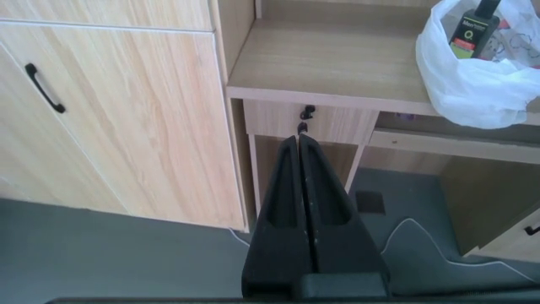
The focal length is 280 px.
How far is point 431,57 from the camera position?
0.456 metres

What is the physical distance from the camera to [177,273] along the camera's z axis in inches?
34.83

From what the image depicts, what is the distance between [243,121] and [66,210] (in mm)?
799

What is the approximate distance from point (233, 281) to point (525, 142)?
80.4 centimetres

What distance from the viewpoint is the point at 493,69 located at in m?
0.414

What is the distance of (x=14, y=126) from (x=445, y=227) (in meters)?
1.300

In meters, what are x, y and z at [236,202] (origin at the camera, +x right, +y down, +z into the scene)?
(-0.087, 0.113, 0.793)

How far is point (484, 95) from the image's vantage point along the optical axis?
1.369 feet

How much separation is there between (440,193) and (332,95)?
818 mm

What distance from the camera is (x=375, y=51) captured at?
1.933 feet

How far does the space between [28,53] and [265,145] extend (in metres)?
0.510

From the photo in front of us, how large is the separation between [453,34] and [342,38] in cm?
21.3

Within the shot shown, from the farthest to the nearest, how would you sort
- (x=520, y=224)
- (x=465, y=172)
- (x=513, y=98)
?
(x=465, y=172)
(x=520, y=224)
(x=513, y=98)

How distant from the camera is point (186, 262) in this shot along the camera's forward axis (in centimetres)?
90.5

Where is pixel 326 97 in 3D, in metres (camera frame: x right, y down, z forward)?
(0.105, -0.116, 0.503)

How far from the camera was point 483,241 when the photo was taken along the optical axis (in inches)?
33.16

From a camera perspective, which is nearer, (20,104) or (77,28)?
(77,28)

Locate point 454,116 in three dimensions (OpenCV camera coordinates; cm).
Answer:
(30.0, -7.5, 44.9)

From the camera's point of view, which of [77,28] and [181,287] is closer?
[77,28]

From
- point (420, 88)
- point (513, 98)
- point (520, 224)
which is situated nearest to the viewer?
point (513, 98)

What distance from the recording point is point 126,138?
0.646 m

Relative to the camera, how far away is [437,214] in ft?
3.339

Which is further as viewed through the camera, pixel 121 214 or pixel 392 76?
pixel 121 214
